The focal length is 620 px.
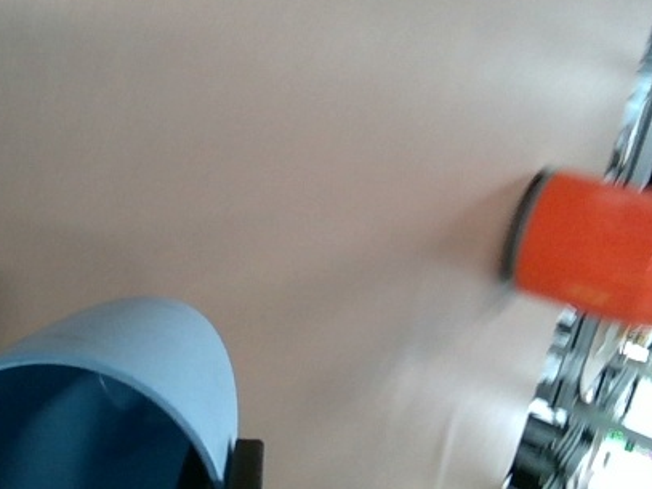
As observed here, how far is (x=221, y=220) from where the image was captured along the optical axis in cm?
33.0

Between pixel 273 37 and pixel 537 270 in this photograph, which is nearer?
pixel 273 37

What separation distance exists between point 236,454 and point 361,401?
16.55 inches

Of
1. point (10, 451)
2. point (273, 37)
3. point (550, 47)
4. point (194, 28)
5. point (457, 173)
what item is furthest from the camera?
point (550, 47)

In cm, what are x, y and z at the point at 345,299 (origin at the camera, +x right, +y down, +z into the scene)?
(1.4, 4.1, 47.4)

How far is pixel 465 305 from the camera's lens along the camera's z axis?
28.23 inches

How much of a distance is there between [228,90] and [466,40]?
0.272 meters

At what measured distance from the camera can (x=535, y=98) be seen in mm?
694

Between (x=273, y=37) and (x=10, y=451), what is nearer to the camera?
(x=10, y=451)

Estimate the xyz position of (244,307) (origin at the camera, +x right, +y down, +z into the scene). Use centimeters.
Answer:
(-4.9, 3.8, 37.0)

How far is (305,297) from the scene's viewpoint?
0.424m

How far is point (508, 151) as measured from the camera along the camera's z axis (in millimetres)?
674

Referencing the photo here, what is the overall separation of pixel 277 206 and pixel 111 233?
0.119 metres

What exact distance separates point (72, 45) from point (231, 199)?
0.121 meters

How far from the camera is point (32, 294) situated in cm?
24.7

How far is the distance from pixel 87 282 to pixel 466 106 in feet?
1.258

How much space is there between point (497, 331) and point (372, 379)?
34.8 cm

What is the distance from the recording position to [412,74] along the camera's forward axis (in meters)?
0.454

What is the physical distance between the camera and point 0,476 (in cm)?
16.0

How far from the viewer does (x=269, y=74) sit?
0.326 metres

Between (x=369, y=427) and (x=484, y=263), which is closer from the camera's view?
(x=369, y=427)

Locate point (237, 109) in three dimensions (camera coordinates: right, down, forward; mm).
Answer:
(-45, -68, 314)

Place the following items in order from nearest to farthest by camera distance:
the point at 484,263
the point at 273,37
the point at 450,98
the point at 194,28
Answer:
the point at 194,28, the point at 273,37, the point at 450,98, the point at 484,263
